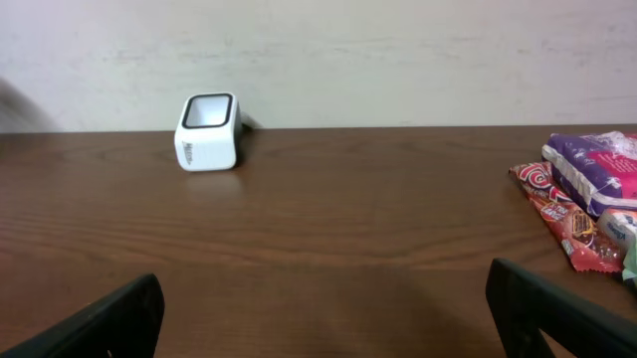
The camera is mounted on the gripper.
The horizontal offset in the image from the tool tip to the purple pack is 12.0 inches to the right.
Along the gripper's pointing direction, the purple pack lies ahead of the fingertips by 10.2 inches.
